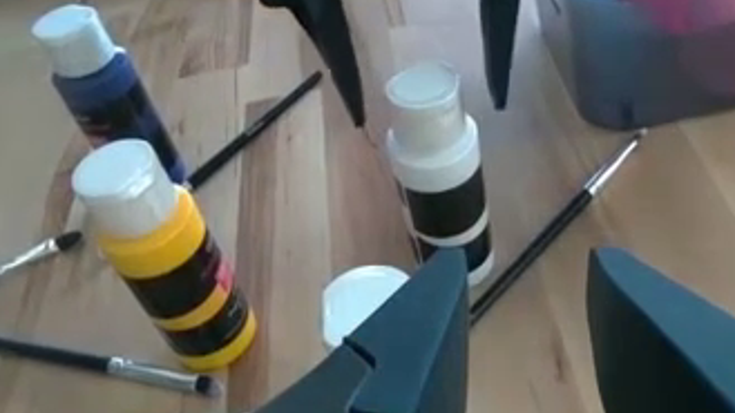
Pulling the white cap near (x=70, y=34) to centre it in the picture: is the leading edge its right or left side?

right

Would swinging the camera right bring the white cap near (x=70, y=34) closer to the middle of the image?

no

